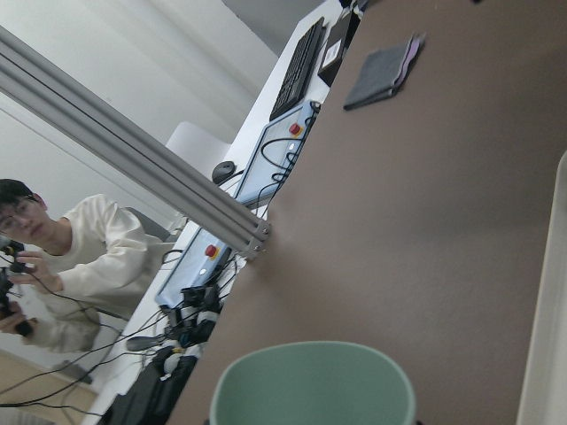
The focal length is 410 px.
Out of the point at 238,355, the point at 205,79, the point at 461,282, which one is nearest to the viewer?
the point at 461,282

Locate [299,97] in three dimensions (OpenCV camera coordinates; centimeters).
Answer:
(4.7, -34.7, 121.9)

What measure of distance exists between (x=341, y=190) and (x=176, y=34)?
229.6cm

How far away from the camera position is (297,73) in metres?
1.318

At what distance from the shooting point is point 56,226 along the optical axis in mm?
1451

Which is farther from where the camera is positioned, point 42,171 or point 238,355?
point 42,171

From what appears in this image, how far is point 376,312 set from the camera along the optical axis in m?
0.423

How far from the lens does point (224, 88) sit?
268.1 cm

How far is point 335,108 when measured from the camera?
30.62 inches

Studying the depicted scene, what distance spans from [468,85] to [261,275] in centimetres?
38.7

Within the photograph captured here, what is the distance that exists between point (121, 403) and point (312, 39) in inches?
48.08

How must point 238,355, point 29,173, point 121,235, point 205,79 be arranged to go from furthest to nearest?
point 205,79, point 29,173, point 121,235, point 238,355

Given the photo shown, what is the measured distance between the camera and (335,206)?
591mm

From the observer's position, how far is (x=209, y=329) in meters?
0.830

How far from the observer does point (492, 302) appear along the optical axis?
0.339 m

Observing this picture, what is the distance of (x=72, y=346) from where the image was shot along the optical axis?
4.682 ft

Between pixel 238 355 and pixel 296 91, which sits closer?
pixel 238 355

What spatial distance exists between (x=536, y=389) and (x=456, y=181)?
0.231m

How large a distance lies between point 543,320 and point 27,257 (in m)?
1.239

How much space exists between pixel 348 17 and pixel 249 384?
1149mm

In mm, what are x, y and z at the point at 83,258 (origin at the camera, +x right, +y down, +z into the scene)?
(-749, 161, 1540)

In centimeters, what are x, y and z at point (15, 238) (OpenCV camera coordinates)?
(-86.3, 7.6, 132.0)

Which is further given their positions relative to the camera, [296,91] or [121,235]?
[121,235]
